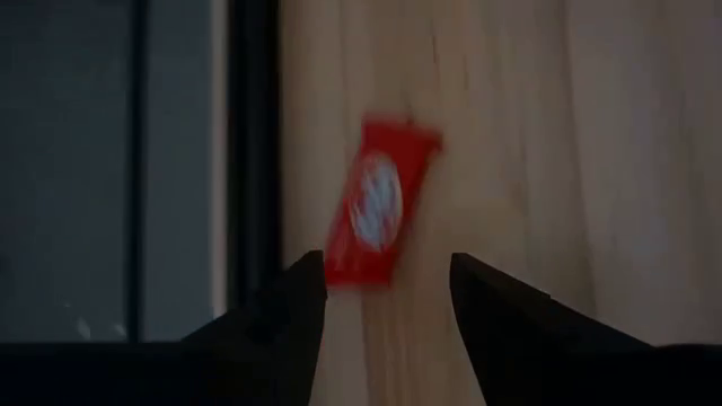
To aim straight at the red candy at (389, 165), how far up or down in the end effector's frame should the gripper travel?
1. 2 cm down 2. 2 cm up
2. 2 cm up
Compute the depth of the red candy at (389, 165) in camera coordinates.
1. 10 cm 2. 31 cm 3. 21 cm 4. 15 cm
4. 15 cm
